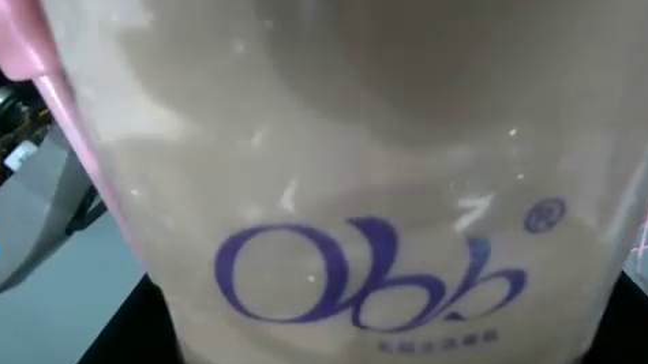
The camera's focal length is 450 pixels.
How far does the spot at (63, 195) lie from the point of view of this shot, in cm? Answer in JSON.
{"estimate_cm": 65.9}
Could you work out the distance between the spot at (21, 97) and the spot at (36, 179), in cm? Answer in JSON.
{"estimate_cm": 11.7}
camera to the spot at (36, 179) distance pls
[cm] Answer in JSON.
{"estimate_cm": 64.7}
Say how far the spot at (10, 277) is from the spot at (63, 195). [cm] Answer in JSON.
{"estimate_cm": 17.5}
